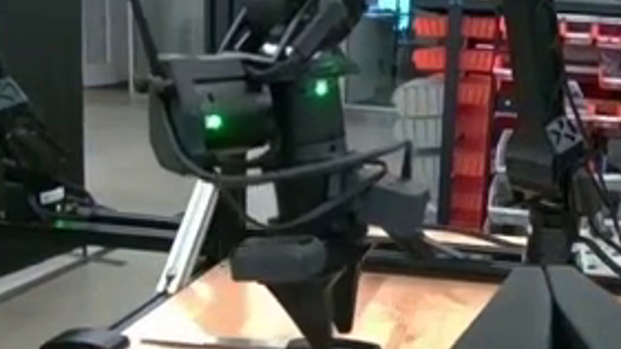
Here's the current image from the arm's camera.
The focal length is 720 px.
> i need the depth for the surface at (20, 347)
9 feet
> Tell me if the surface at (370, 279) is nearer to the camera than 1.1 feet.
No
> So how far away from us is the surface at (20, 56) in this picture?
10 feet
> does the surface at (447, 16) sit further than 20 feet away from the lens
No
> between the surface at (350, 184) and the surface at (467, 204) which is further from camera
The surface at (467, 204)
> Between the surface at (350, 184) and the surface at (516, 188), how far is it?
1 foot
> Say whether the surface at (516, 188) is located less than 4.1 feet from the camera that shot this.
Yes
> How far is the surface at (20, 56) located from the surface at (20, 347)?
4 feet
